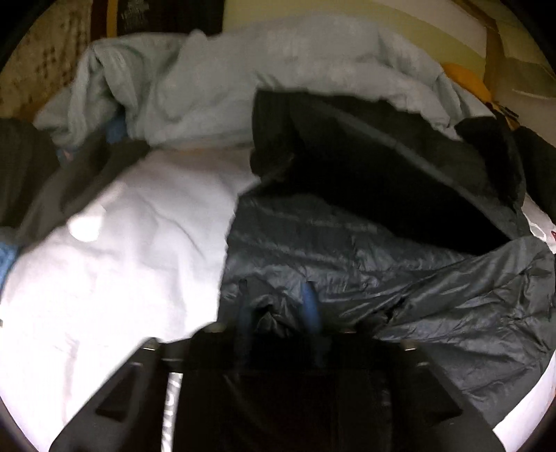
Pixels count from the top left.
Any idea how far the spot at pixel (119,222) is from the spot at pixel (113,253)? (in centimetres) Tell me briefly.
Looks like 4.7 cm.
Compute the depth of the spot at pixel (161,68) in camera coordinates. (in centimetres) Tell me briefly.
Looks like 35.0 cm.
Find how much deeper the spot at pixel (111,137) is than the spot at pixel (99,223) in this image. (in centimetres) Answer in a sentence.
I'd say 16.5 cm.
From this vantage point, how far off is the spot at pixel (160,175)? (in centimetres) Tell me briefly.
Depth: 26.6 cm.
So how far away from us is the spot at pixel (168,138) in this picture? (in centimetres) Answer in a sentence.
The camera is 32.0 cm from the spot at pixel (168,138).
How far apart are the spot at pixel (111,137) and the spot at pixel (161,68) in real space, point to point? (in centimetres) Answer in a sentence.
My estimate is 20.9 cm.
